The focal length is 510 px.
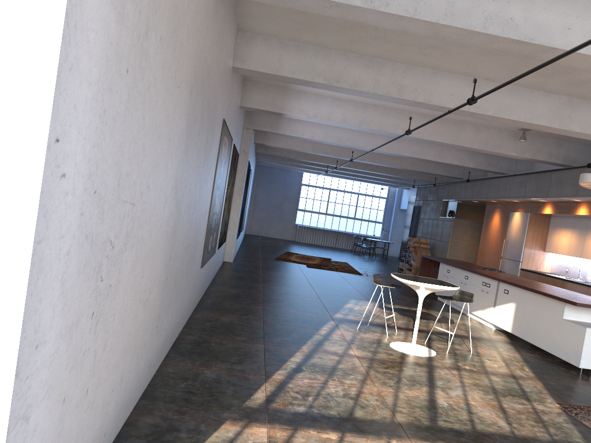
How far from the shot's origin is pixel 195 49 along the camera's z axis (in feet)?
13.1

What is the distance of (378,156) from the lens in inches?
643

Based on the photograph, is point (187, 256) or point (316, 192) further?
point (316, 192)

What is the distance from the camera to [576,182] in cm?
1019

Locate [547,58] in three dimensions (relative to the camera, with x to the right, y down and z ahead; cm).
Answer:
(227, -172, 505)

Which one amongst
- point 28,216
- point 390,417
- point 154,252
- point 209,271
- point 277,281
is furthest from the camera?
point 277,281

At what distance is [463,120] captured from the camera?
34.7 ft

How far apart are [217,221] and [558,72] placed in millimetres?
5661

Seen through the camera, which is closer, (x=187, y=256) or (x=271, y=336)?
(x=187, y=256)

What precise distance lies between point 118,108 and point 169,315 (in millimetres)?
2970

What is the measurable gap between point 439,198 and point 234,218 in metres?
7.98

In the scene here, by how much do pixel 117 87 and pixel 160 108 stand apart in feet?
2.98

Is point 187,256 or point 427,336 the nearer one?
point 187,256

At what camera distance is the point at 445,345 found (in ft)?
24.4

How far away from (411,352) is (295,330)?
5.08 ft

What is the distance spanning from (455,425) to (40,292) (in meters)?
3.68

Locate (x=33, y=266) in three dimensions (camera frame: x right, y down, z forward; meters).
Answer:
(-0.89, 0.11, 1.60)

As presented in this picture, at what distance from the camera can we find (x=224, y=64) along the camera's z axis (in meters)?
6.14

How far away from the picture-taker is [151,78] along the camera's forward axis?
273 centimetres

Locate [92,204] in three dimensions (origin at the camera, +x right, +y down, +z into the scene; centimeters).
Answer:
(-92, -11, 208)

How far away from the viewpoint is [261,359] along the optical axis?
5338mm

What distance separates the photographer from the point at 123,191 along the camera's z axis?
253 centimetres

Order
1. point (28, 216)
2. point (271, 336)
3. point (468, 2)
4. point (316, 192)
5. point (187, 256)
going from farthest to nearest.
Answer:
1. point (316, 192)
2. point (271, 336)
3. point (187, 256)
4. point (468, 2)
5. point (28, 216)
